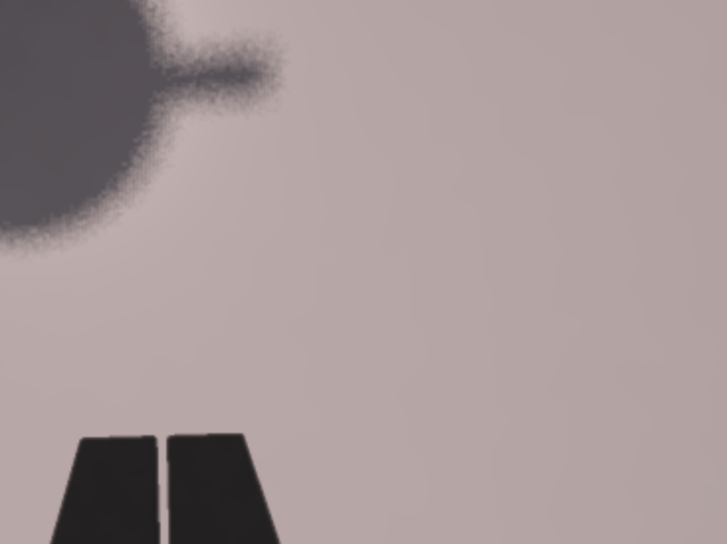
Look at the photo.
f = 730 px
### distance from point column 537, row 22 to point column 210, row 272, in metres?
0.122 m

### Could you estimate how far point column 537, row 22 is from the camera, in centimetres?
23.5 cm

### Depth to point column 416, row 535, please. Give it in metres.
0.307 m

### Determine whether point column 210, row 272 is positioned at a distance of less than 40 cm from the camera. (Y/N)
Y

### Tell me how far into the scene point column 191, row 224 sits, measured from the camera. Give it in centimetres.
21.2 cm

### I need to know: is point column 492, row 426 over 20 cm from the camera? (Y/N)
Y

